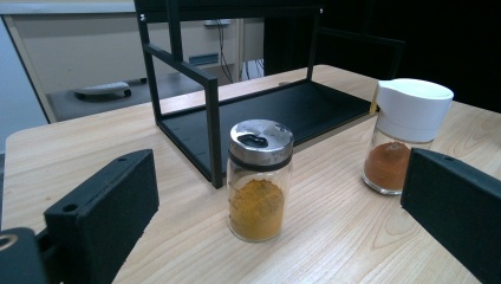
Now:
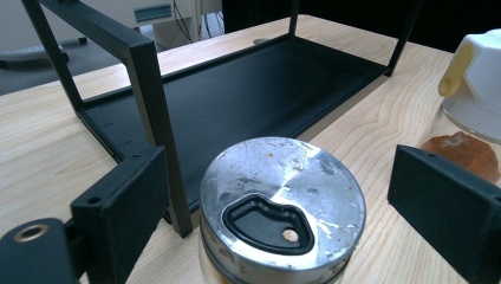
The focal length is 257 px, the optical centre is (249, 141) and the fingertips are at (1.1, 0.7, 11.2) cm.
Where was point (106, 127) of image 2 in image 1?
[175, 130]
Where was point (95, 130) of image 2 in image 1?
[168, 132]
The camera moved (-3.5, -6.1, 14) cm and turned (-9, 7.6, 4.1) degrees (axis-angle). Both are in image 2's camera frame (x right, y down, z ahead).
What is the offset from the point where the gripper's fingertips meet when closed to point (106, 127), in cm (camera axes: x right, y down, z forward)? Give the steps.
Match in image 1: (175, 130)
Lens distortion: small
Without the rotation = (175, 130) rotated by (9, -7.6, -4.1) degrees = (132, 94)
Disparity in y = 94 - 127 = -33 px
Pixels from centre = 94 - 141 = -47 px
Depth = (focal length * move down - pixels from centre * move ahead) / disparity = (257 * (-6.1) - (-47) * 14) / (-33) = (-1567.7 - (-658)) / (-33) = -909.7 / (-33) = 27.6 cm
Right of the camera = (x - centre x) * depth / focal length = (106 - 249) * 27.6 / 257 = -15.4 cm
Down from the camera = (y - centre y) * depth / focal length = (127 - 141) * 27.6 / 257 = -1.5 cm
From the fingertips = (right, down, depth) - fingertips = (-15.4, -1.5, 27.6) - (1.1, 0.7, 11.2) = (-16.5, -2.2, 16.4) cm
Is that point where the fingertips would close? no
